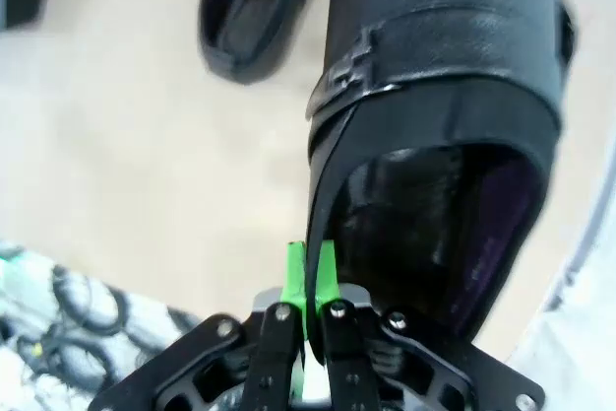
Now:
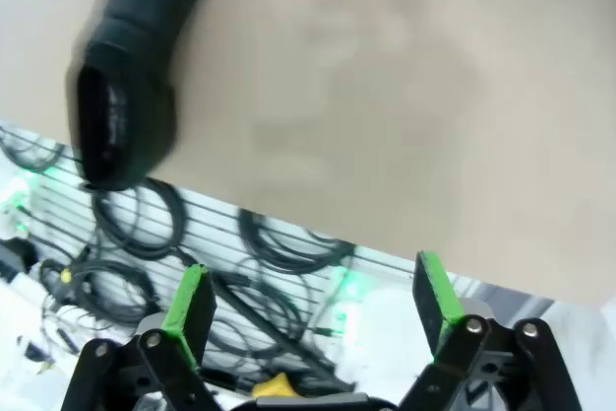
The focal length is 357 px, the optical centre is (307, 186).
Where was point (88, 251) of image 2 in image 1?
[54, 328]
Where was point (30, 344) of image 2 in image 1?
[12, 410]
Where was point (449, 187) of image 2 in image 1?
hidden
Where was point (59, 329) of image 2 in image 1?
[36, 396]
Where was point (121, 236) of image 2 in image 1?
[79, 316]
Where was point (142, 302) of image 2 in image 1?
[103, 372]
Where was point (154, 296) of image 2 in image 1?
[112, 366]
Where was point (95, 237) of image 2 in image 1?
[60, 315]
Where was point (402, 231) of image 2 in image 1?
hidden
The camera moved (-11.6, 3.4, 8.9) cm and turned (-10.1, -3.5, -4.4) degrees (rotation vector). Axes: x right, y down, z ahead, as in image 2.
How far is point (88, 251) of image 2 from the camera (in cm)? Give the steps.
Same point in image 1: (54, 328)
Lens distortion: too large to triangulate
Depth by eye ≈ 58.7 cm
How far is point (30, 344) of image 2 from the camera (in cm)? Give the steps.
Same point in image 1: (12, 410)
Lens distortion: too large to triangulate
Depth by eye ≈ 74.9 cm
